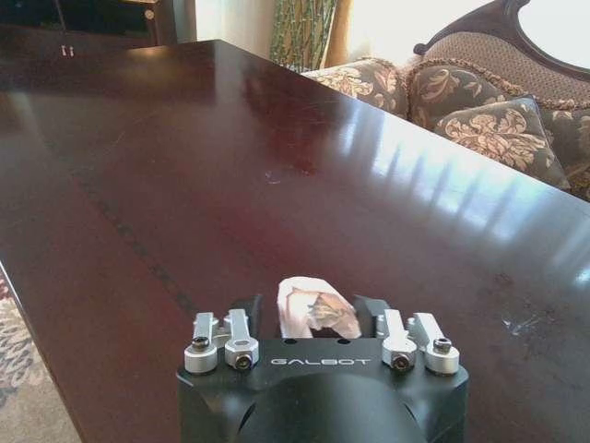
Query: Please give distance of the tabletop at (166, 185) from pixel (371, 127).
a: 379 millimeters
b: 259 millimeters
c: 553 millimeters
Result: b
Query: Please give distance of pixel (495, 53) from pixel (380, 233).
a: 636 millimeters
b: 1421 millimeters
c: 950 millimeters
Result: b
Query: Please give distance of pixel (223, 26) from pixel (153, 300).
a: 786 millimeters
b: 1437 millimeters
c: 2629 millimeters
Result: c
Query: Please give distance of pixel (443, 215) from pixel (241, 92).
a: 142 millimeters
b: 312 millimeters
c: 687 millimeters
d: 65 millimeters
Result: b
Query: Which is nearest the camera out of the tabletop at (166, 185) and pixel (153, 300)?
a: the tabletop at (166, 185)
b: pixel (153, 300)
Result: b
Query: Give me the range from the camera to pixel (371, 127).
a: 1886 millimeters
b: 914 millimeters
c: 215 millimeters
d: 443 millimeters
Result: d
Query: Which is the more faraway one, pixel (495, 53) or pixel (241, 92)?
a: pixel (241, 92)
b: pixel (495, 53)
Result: b
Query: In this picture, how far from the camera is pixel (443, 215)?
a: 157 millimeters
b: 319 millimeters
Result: b
